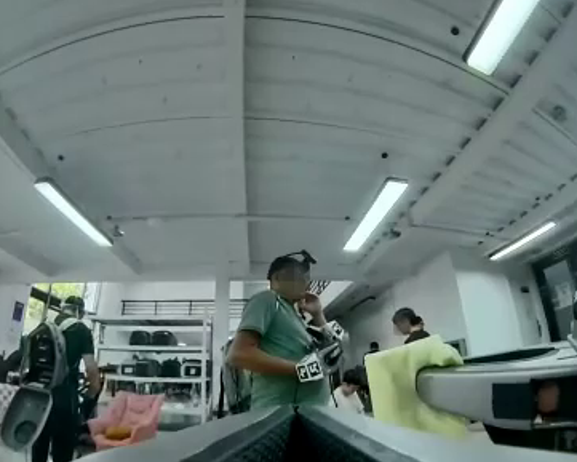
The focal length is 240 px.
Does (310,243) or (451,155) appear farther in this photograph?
(310,243)

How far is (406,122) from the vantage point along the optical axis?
6.509 ft

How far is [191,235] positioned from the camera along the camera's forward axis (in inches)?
131.57

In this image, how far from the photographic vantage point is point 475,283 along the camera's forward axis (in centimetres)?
359.3

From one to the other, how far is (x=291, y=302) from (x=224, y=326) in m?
2.88

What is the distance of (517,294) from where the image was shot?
3.64 meters

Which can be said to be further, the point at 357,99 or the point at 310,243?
the point at 310,243

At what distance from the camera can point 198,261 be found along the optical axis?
4048 millimetres

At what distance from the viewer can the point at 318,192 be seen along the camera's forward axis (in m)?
2.80

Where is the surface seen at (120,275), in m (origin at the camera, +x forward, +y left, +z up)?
(3.919, 3.100, -0.694)

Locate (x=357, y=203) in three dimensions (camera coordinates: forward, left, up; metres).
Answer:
(2.994, -0.844, 0.353)

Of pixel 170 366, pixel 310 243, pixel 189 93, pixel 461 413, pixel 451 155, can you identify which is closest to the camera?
pixel 461 413

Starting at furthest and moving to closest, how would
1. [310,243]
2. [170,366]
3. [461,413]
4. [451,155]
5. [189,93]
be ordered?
[310,243]
[170,366]
[451,155]
[189,93]
[461,413]

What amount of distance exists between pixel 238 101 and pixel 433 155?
190.9cm

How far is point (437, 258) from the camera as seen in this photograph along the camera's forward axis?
160.44 inches

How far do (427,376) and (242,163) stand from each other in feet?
7.02

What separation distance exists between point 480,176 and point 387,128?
1467 millimetres

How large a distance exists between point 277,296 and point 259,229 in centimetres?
226.2

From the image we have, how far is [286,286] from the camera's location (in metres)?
1.30

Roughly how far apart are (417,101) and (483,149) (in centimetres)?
82.0

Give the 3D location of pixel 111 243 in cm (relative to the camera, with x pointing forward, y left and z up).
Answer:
(261.1, 215.7, -6.3)

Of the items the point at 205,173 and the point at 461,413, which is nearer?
the point at 461,413

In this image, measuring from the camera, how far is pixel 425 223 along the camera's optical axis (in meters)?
3.36
